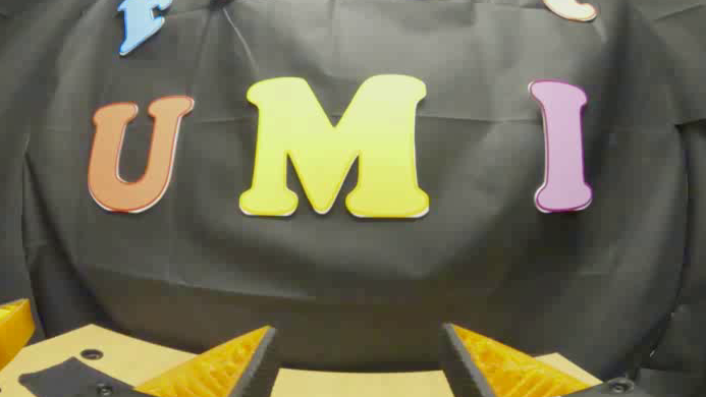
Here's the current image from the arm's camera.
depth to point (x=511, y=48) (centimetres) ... 73.5
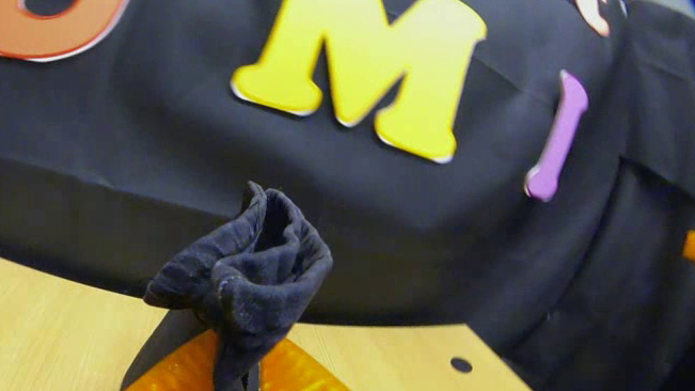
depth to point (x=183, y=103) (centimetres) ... 34.0
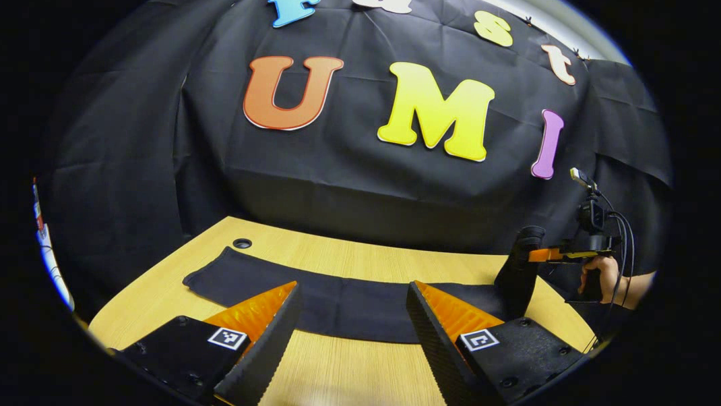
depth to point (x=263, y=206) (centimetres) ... 61.1
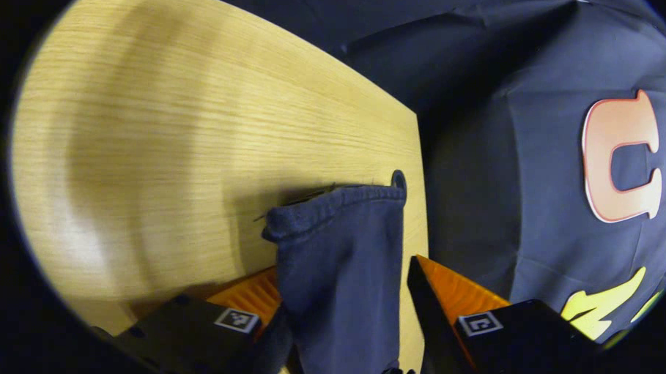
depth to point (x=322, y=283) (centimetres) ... 12.4
